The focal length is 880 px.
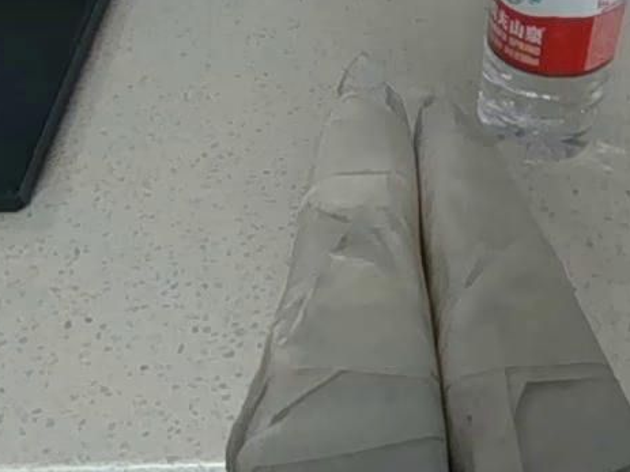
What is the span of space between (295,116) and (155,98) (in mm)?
79

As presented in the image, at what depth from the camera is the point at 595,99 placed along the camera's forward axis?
411 millimetres

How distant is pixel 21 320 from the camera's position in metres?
0.38

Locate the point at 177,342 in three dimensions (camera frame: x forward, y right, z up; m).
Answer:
(0.367, -0.057, -0.044)

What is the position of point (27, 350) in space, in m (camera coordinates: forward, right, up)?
(0.365, -0.118, -0.047)

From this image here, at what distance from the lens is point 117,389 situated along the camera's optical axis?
1.158 feet

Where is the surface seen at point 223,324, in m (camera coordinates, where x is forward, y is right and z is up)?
(0.373, -0.038, -0.037)

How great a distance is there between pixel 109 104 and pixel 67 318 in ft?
0.47

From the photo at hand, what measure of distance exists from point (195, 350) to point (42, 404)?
2.45 inches

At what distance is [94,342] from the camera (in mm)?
368

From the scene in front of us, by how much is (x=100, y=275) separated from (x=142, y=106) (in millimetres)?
114

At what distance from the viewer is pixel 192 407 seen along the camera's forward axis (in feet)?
1.14

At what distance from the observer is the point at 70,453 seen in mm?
336

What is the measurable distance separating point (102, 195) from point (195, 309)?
0.09 meters

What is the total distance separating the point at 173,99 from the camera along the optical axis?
468 mm

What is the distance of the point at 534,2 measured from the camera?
14.64 inches

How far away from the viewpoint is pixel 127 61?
19.56 inches

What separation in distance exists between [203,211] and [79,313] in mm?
75
